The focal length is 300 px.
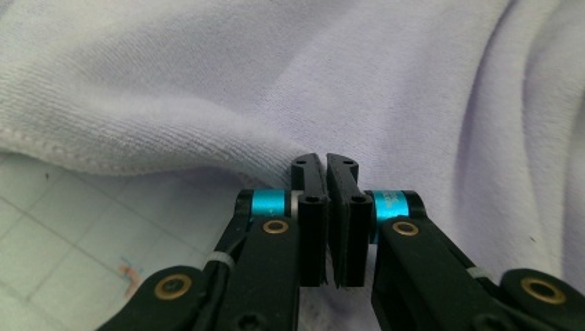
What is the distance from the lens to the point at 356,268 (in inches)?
3.15

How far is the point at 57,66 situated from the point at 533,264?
15.9cm

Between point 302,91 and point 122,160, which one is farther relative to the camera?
point 302,91

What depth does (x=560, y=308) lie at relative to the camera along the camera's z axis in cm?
5.1

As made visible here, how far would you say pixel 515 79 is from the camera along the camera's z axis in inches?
5.90

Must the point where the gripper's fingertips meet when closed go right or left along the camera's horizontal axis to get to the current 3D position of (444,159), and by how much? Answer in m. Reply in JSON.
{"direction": "right", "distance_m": 0.057}

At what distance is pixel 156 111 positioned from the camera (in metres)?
0.10

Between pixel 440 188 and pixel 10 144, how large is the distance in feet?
0.48

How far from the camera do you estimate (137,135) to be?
0.09 meters

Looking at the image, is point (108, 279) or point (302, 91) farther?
point (302, 91)

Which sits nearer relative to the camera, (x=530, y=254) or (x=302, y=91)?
(x=530, y=254)

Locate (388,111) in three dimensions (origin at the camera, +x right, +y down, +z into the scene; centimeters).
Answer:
(4.2, -2.4, 13.2)

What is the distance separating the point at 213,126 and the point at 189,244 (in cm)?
4.4

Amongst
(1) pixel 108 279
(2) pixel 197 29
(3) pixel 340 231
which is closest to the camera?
(3) pixel 340 231

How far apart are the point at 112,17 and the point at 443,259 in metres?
0.15

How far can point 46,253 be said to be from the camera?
0.339 feet

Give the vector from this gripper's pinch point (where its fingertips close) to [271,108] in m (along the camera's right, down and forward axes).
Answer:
(-0.019, -0.032, 0.014)

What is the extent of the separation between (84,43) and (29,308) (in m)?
0.09

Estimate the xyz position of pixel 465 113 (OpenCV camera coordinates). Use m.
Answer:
(0.083, -0.025, 0.142)

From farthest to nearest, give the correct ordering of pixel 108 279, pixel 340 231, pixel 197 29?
pixel 197 29, pixel 108 279, pixel 340 231

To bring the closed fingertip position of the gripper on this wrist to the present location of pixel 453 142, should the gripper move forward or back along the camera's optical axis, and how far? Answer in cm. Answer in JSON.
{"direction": "forward", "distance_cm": 1.9}

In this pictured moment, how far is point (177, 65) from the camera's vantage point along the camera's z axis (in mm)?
116

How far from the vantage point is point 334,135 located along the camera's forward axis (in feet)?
0.40

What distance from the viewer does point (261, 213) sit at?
0.268ft

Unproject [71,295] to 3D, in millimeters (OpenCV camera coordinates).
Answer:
(-73, 43, 98)

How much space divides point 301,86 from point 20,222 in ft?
0.40

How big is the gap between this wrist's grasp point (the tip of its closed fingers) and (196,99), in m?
0.06
